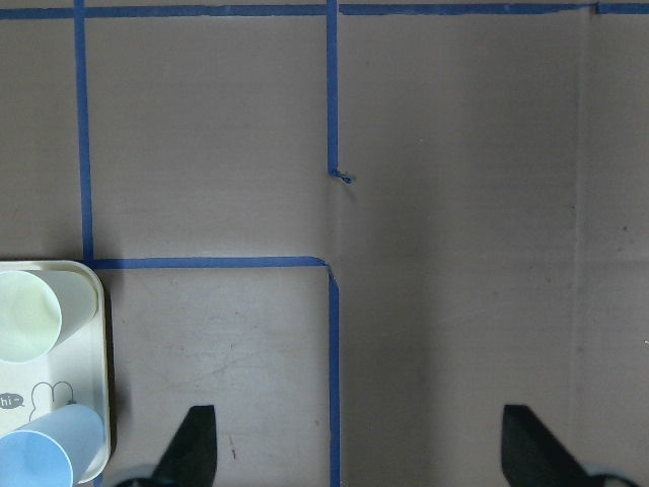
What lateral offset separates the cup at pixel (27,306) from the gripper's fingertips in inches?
left by 12.3 inches

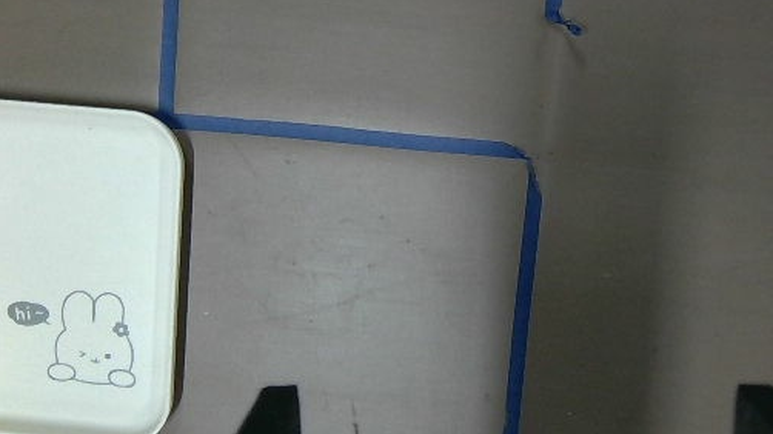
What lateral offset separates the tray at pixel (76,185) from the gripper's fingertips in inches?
left by 10.7 inches

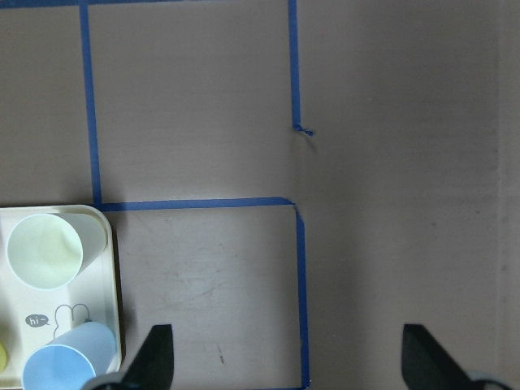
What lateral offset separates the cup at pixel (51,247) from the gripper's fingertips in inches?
left by 10.5 inches

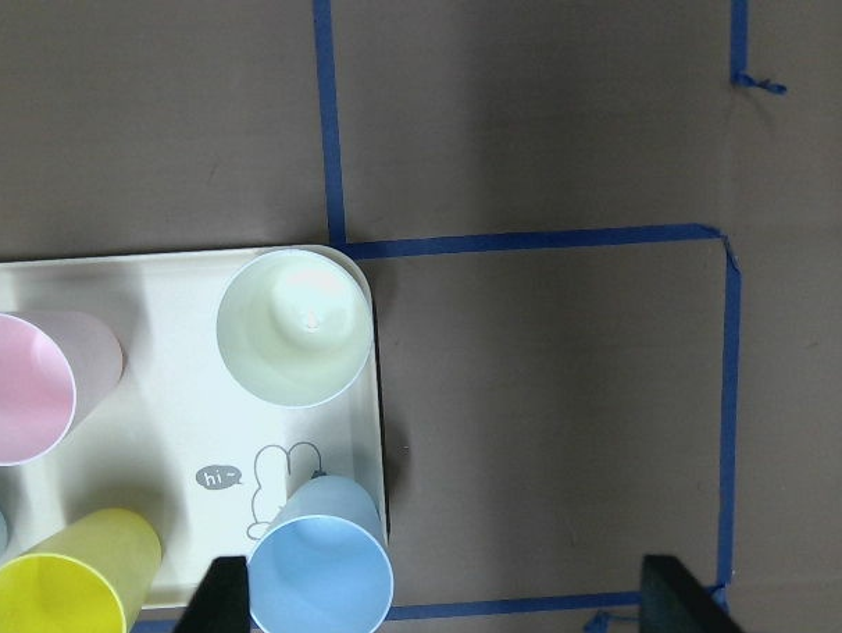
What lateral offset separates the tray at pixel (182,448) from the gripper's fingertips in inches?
left by 5.9 inches

